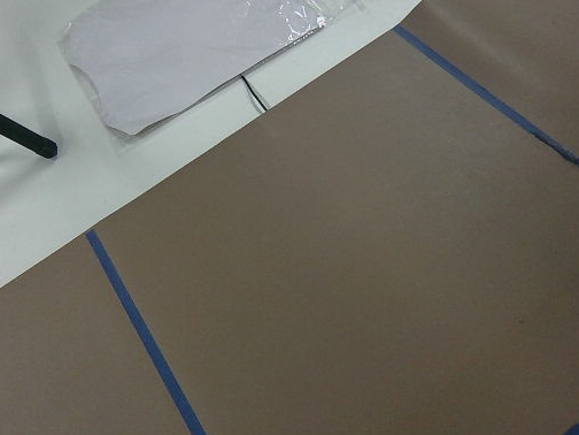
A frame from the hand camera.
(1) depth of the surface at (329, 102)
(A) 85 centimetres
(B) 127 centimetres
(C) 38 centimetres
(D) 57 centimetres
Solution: (D) 57 centimetres
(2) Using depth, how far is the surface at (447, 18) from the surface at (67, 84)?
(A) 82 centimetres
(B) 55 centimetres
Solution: (B) 55 centimetres
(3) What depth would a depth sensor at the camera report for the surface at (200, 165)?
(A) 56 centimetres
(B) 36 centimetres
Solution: (A) 56 centimetres
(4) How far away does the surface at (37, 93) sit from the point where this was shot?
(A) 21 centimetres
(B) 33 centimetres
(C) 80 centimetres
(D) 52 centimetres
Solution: (C) 80 centimetres
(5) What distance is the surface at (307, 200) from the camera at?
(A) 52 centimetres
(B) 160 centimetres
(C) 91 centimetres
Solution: (A) 52 centimetres
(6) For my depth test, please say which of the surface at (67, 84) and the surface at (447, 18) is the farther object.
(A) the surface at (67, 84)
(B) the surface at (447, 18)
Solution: (A) the surface at (67, 84)
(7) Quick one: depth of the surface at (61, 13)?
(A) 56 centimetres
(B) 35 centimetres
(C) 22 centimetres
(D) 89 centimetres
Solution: (D) 89 centimetres
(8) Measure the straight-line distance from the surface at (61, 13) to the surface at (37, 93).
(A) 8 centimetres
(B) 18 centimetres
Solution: (B) 18 centimetres
